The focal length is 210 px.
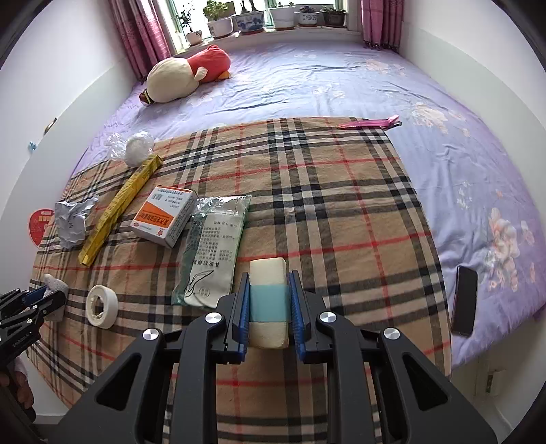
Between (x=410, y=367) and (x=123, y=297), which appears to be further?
(x=123, y=297)

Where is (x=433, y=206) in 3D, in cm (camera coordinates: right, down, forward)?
(41.2, -4.8, 42.2)

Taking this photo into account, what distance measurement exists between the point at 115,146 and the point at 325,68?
44.25 inches

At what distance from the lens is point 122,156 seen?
0.215 metres

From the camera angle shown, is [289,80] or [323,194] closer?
[323,194]

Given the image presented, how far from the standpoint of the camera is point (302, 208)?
0.163 m

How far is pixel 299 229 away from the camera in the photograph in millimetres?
154

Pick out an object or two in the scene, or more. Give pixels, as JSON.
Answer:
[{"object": "blue band", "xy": [268, 302]}]

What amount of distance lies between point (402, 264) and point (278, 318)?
0.097 metres

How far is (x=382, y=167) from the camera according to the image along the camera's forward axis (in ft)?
0.575

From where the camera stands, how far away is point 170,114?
2.709ft

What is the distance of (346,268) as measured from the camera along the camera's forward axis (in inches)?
5.27

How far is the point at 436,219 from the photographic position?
15.81 inches

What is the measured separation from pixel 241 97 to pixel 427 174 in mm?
786

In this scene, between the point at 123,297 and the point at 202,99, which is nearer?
the point at 123,297

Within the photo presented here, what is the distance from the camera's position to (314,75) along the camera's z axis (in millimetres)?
848

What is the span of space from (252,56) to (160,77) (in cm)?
66.6

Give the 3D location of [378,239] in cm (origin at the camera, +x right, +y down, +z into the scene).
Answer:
(7.8, 1.0, 14.0)
